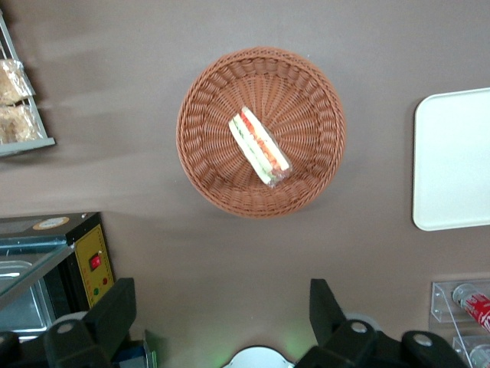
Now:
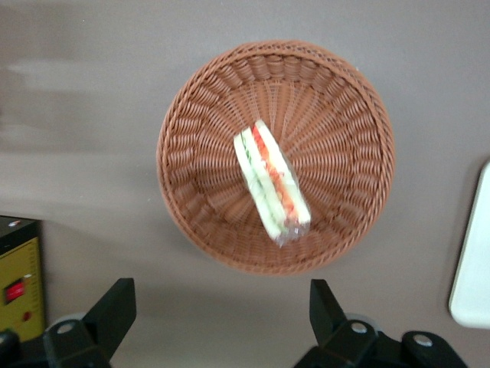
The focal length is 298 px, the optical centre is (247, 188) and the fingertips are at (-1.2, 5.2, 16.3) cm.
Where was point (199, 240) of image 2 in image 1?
[217, 201]
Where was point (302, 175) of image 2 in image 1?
[283, 141]
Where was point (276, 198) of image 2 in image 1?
[264, 158]
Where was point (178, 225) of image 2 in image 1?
[200, 192]
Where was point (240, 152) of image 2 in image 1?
[235, 131]
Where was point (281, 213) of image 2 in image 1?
[269, 166]
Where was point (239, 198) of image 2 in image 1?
[241, 166]
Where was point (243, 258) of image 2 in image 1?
[251, 208]
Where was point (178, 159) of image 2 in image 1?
[192, 145]
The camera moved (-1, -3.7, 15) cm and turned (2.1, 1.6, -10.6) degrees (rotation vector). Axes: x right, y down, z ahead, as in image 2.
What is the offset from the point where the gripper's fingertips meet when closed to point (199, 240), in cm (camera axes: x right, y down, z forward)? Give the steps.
In image 1: (217, 201)
Lens distortion: small
Corrected for the turn = (217, 201) rotated by (-2.1, -1.6, 10.6) degrees = (206, 205)
Shift in y = 205 - 240 = -35 px
Pixels from centre = 205 - 188 = 17 px
Depth = (focal length * move down - pixels from centre * move ahead) / shift = (298 * (-3.7) - 17 * 15) / (-35) = (-1102.6 - 255) / (-35) = -1357.6 / (-35) = 38.8 cm
Right of the camera = (x - centre x) * depth / focal length = (199 - 247) * 38.8 / 298 = -6.2 cm
Down from the camera = (y - centre y) * depth / focal length = (240 - 188) * 38.8 / 298 = 6.8 cm
Offset = (right, down, depth) - fingertips = (-6.2, 6.8, 38.8) - (-1.2, 5.2, 16.3) = (-5.0, 1.6, 22.5) cm
Between the fingers? no
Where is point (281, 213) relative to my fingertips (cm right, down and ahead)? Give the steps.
In image 1: (269, 166)
Lens distortion: small
Corrected for the turn = (269, 166) rotated by (-2.1, -1.6, 10.6) degrees = (263, 181)
Shift in y = 181 - 213 = -32 px
Pixels from centre = 181 - 188 = -7 px
Depth = (focal length * move down - pixels from centre * move ahead) / shift = (298 * (-3.7) - (-7) * 15) / (-32) = (-1102.6 - (-105)) / (-32) = -997.6 / (-32) = 31.2 cm
Right of the camera = (x - centre x) * depth / focal length = (281 - 247) * 31.2 / 298 = 3.6 cm
Down from the camera = (y - centre y) * depth / focal length = (213 - 188) * 31.2 / 298 = 2.6 cm
Offset = (right, down, depth) - fingertips = (3.6, 2.6, 31.2) - (-1.2, 5.2, 16.3) = (4.8, -2.6, 14.9) cm
Between the fingers? no
